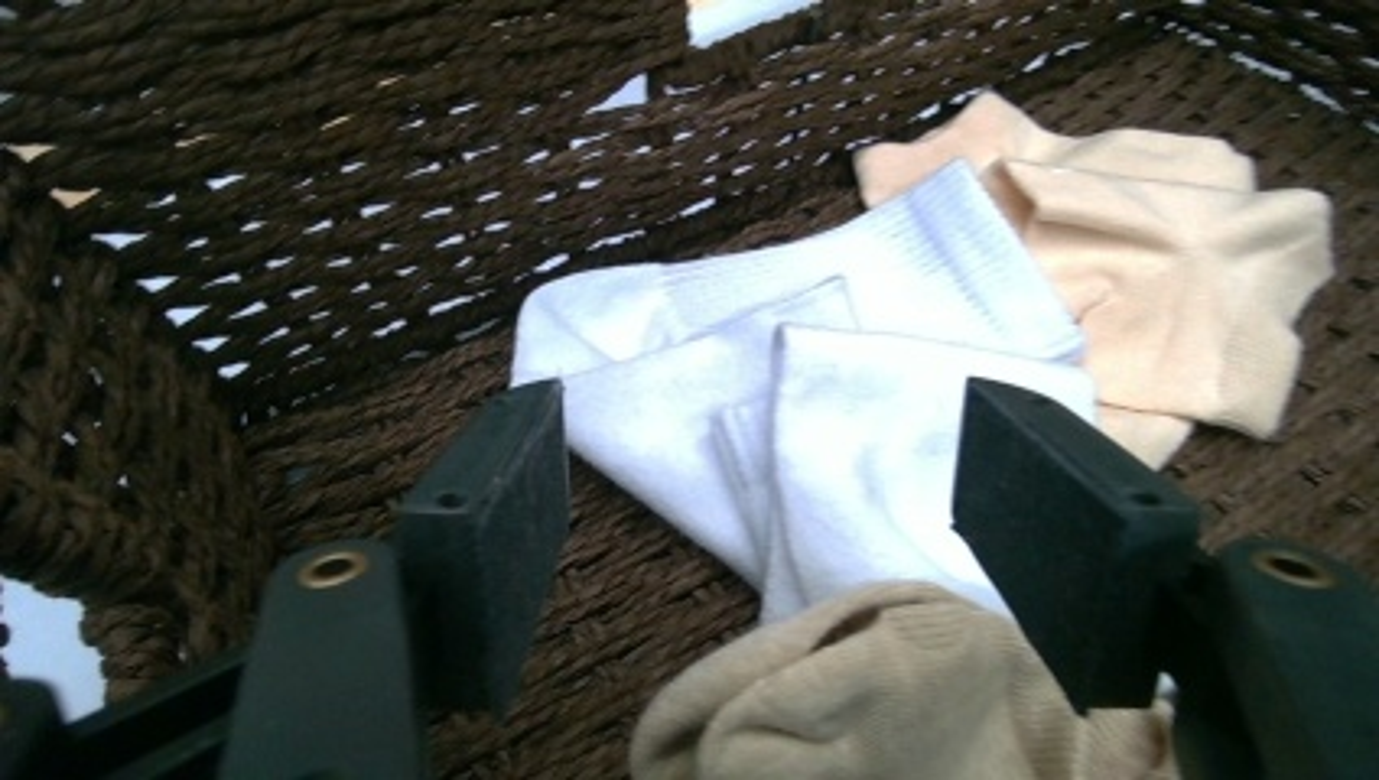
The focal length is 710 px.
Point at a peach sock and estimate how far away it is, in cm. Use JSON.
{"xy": [1175, 264], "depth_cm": 19.7}
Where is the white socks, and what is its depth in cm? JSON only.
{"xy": [782, 404], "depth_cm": 15.3}
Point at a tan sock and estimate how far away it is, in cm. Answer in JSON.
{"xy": [879, 690], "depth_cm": 10.9}
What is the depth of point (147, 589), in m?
0.116
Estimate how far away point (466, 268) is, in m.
0.198
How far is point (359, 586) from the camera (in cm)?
6.6
